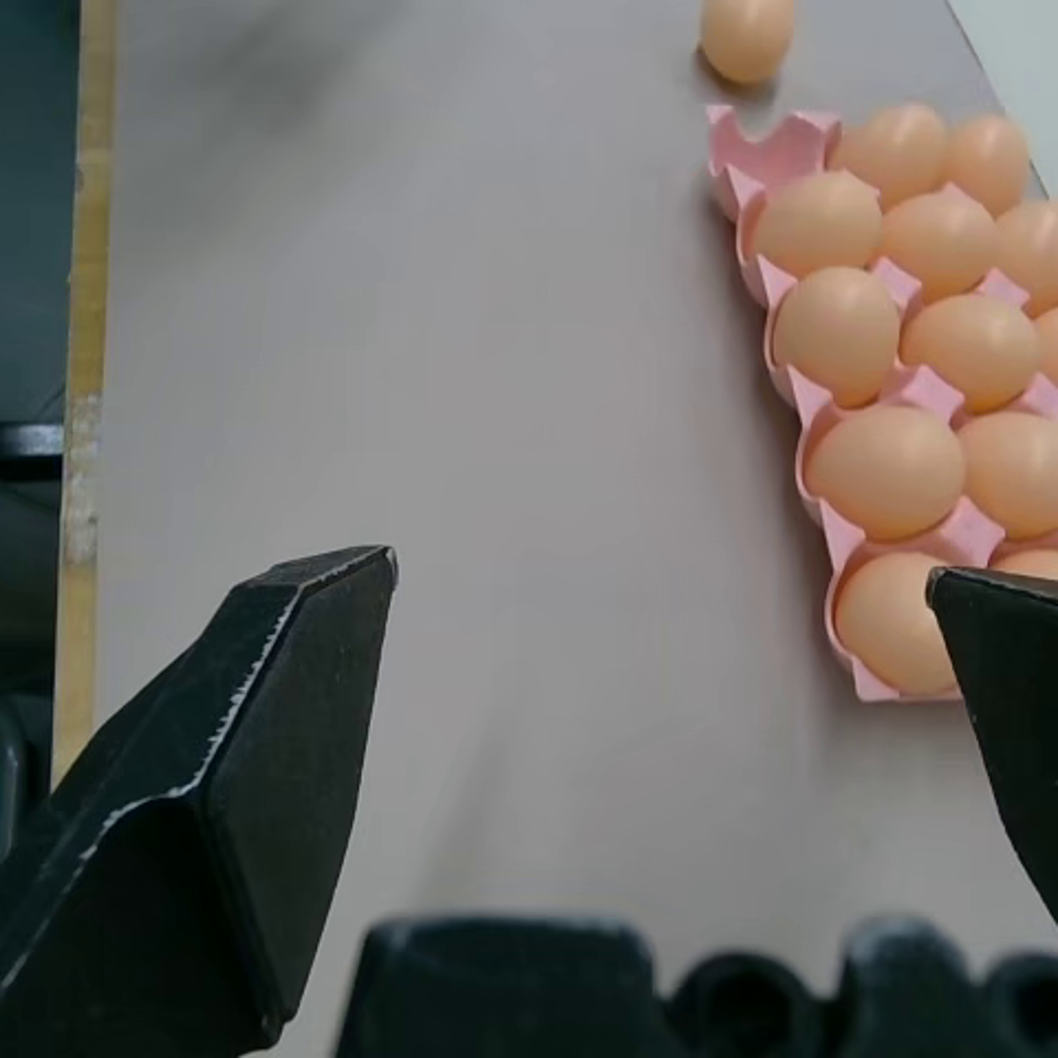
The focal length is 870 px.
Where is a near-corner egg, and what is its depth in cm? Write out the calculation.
Location: (840, 320)
Edges: (788, 295), (891, 363)
Size in the image = √((891 − 788)² + (363 − 295)²) = 123 px
Real size ≈ 3.8 cm
Depth = focal length × real size ÷ size in the image = 870 × 3.8 ÷ 123 = 26.9 cm
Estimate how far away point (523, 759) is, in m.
0.223
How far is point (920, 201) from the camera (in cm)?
30.2
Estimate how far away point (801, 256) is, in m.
0.286
